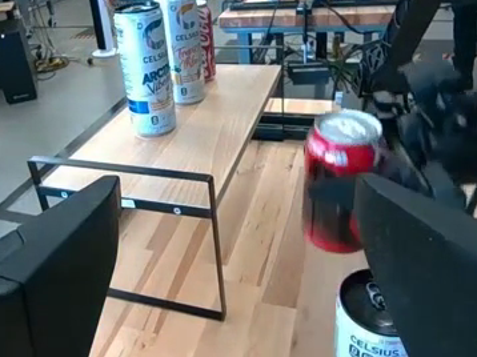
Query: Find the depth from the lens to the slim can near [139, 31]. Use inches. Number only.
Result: 18.9
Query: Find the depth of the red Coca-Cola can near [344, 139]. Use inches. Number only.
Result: 13.7
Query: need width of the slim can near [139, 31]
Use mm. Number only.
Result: 53
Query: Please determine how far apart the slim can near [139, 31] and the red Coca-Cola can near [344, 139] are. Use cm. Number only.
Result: 25.4
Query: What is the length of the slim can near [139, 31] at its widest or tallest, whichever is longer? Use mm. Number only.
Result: 156
